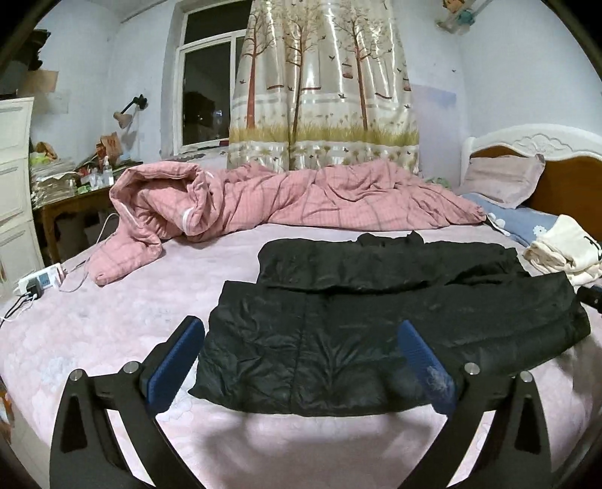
By my estimate, the spot at (244,321) is 8.5 inches from the camera.
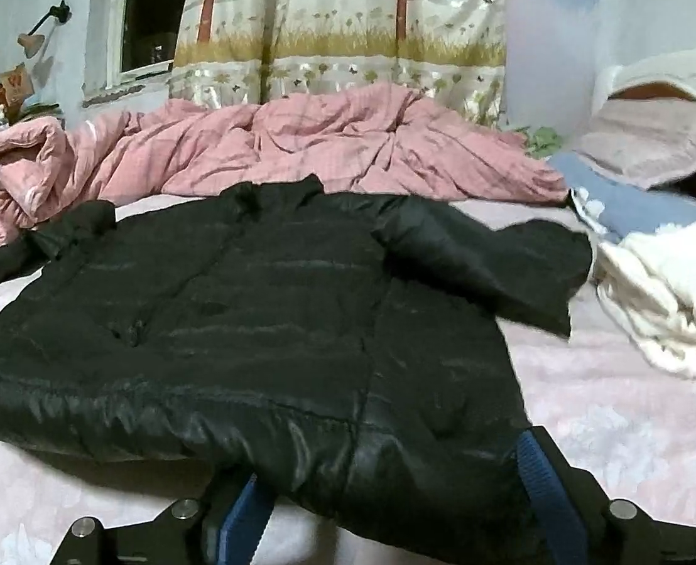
By my estimate, the spot at (671,471) is 5.8 inches from the camera.
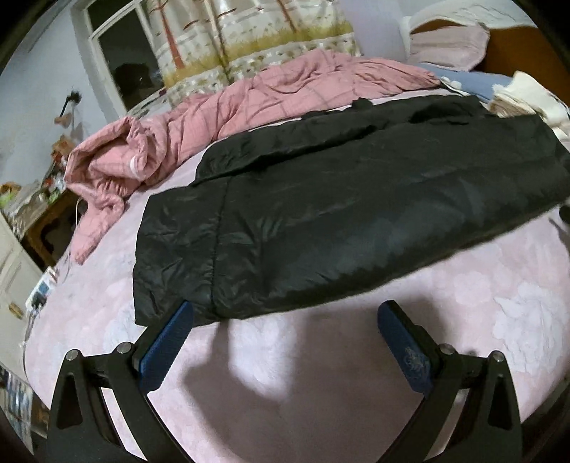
By my estimate, the spot at (384,251) is 4.1 inches from the camera.
